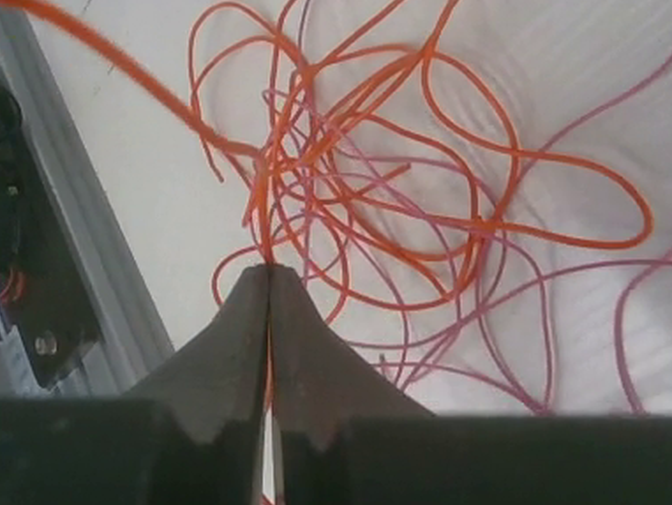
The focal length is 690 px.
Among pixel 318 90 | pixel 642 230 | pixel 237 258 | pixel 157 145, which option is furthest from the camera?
pixel 157 145

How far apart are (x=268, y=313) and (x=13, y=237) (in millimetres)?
302

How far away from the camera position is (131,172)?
1.065ft

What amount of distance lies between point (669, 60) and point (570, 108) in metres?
0.027

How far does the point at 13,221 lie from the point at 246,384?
1.088 feet

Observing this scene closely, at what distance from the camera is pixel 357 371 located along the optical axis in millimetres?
93

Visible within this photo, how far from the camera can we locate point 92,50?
1.108 feet

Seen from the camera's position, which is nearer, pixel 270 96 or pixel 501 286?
pixel 501 286

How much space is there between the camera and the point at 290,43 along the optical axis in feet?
0.820

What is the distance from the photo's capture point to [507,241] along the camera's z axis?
0.674ft

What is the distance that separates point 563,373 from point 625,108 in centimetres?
7.4

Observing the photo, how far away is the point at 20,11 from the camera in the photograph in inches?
15.23

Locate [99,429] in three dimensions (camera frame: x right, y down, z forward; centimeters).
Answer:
(-1.2, 0.9, 3.3)

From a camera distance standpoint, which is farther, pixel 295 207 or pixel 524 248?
pixel 295 207

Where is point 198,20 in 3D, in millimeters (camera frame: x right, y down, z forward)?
(-58, -97, 280)

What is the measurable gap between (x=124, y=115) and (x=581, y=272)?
226 millimetres

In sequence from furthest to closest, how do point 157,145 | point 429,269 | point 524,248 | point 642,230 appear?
point 157,145, point 429,269, point 524,248, point 642,230

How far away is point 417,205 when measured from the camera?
0.734 ft

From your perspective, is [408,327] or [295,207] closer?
[408,327]

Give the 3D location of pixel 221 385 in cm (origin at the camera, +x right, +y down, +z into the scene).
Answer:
(-1.4, 1.7, 8.6)

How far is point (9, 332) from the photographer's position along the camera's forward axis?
0.425 metres

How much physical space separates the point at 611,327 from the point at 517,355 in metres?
0.029

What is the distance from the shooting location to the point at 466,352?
0.218 metres
